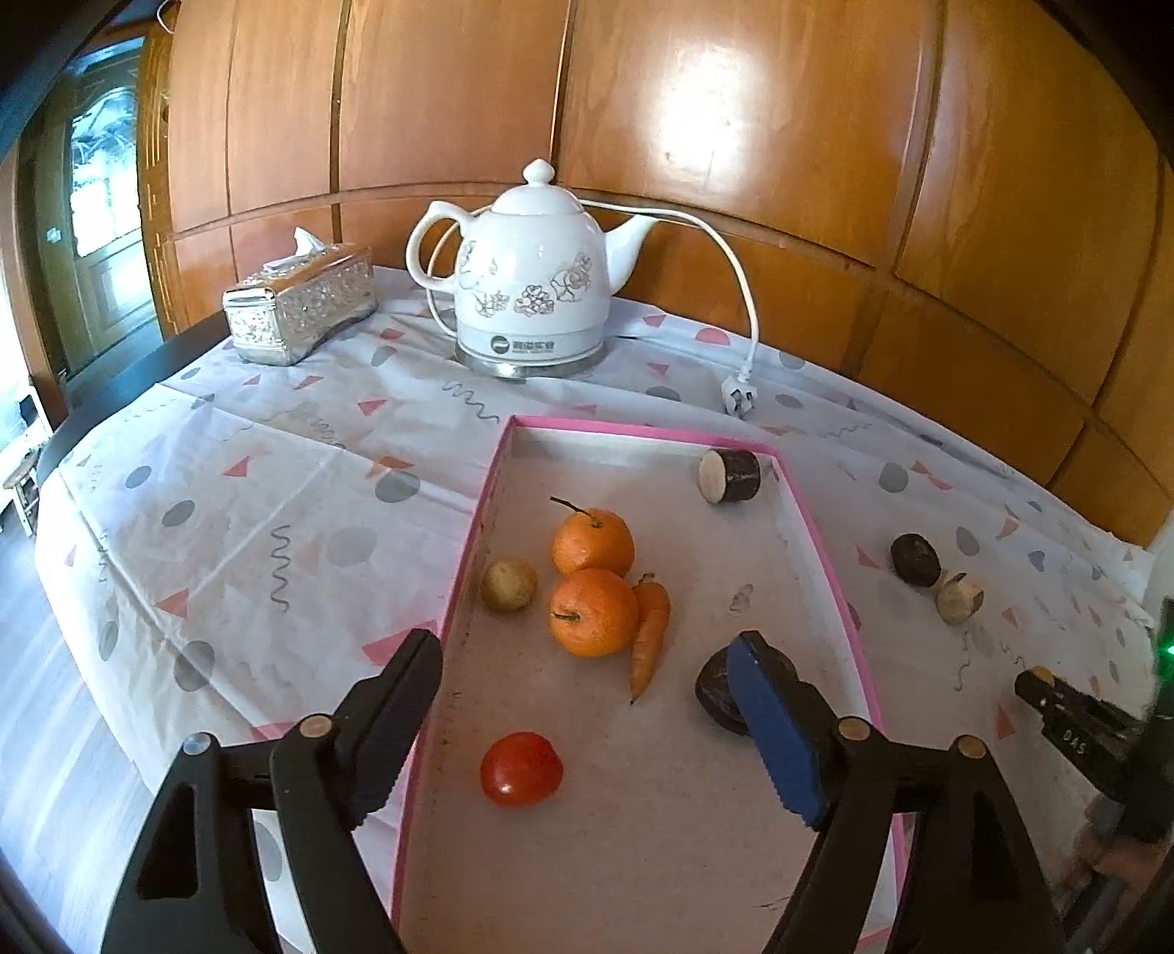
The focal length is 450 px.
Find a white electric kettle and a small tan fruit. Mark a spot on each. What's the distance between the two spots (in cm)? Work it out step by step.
White electric kettle: at (530, 283), depth ≈ 33.0 cm
Small tan fruit: at (508, 584), depth ≈ 19.9 cm
Difference across the image ≈ 21.7 cm
Depth difference = 33.0 - 19.9 = 13.1 cm
Total distance = √(difference across the image² + depth difference²) = √(21.7² + 13.1²) = 25.3 cm
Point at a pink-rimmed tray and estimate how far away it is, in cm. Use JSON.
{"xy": [759, 557], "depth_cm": 25.2}
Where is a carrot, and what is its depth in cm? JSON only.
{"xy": [648, 637], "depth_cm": 19.3}
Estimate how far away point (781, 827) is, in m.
0.14
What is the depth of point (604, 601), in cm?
18.0
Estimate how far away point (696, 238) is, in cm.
41.1
